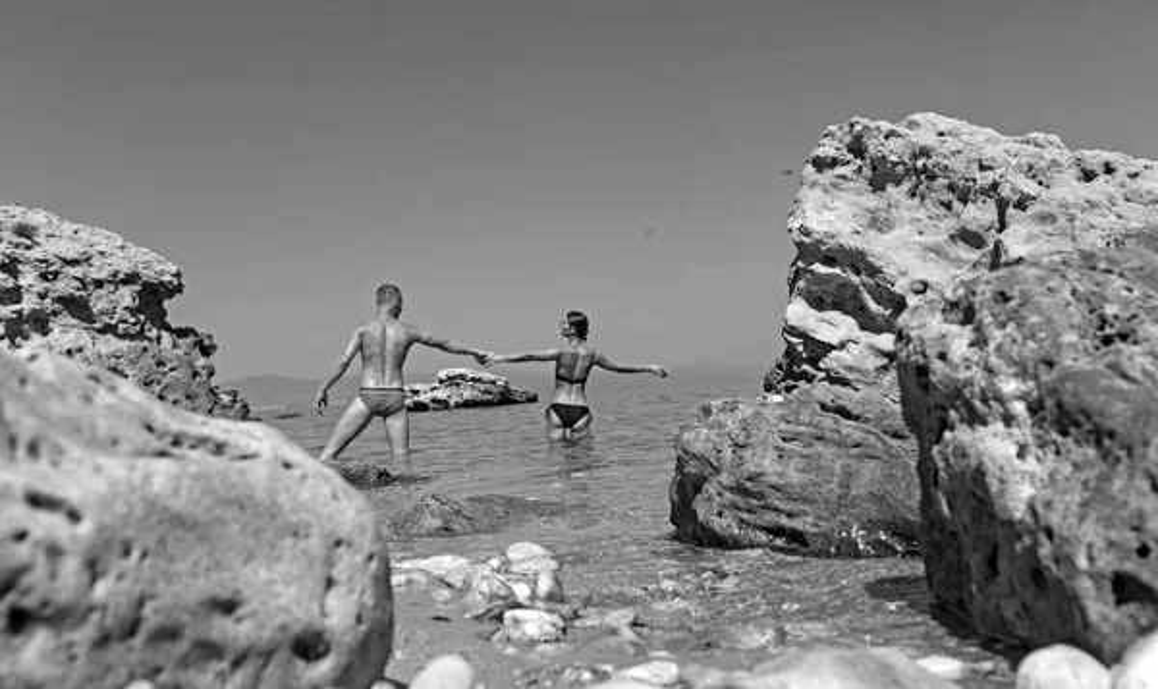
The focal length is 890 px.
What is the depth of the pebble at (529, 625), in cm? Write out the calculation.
Edges: (500, 628), (565, 628)
Actual size ≈ 29.8 cm
Size in pixels = 565 − 500 = 65 px
Distance = focal length × actual size / size in pixels = 890 × 29.8 / 65 = 408.0 cm
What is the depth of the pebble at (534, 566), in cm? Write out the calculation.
Edges: (508, 569), (559, 564)
Actual size ≈ 32.1 cm
Size in pixels = √((559 − 508)² + (569 − 564)²) = 51 px
Distance = focal length × actual size / size in pixels = 890 × 32.1 / 51 = 560.2 cm
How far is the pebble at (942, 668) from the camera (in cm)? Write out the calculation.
Edges: (915, 661), (967, 672)
Actual size ≈ 19.8 cm
Size in pixels = √((967 − 915)² + (672 − 661)²) = 53 px
Distance = focal length × actual size / size in pixels = 890 × 19.8 / 53 = 332.5 cm
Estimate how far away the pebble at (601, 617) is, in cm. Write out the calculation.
Edges: (573, 623), (637, 615)
Actual size ≈ 30.8 cm
Size in pixels = √((637 − 573)² + (623 − 615)²) = 64 px
Distance = focal length × actual size / size in pixels = 890 × 30.8 / 64 = 428.3 cm
